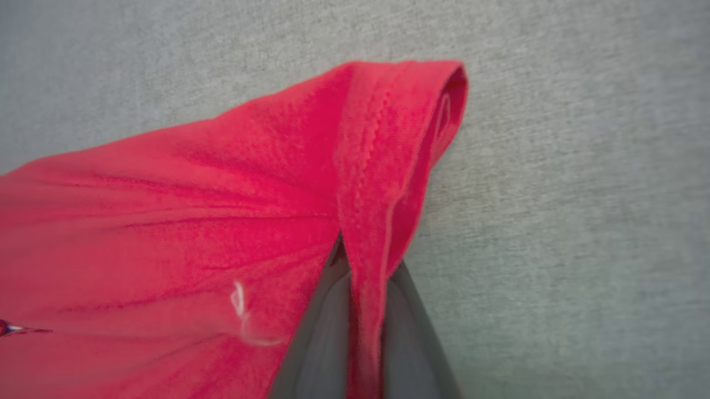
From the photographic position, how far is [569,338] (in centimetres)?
8.4

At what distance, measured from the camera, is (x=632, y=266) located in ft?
0.262

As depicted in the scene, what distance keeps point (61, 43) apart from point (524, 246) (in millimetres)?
261

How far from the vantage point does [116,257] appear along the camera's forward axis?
0.396 feet

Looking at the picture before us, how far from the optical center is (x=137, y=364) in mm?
117

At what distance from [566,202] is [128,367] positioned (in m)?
0.188

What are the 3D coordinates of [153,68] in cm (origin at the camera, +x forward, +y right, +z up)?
(12.9, -9.7, 6.3)

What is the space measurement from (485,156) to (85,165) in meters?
0.174

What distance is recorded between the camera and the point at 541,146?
0.086m

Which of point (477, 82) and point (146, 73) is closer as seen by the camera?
point (477, 82)

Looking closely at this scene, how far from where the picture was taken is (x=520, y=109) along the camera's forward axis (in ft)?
0.289

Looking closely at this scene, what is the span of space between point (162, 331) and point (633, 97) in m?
0.194

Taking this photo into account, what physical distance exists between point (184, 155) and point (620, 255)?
0.522 ft

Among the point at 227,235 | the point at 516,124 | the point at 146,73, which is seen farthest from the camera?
the point at 146,73

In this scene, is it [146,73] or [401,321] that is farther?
[146,73]

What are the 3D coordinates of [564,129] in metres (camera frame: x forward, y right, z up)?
(0.085, 0.068, 0.022)

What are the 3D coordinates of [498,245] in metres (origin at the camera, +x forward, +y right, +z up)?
(0.089, 0.048, -0.016)

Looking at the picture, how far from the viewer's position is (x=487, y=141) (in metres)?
0.090

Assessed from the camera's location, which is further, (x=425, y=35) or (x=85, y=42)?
(x=85, y=42)

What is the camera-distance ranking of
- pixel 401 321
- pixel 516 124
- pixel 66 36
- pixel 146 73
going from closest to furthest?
pixel 401 321 < pixel 516 124 < pixel 146 73 < pixel 66 36

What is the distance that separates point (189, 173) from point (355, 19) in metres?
0.090

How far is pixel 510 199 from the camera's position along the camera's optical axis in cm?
8.8

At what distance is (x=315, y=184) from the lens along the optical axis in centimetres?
9.8
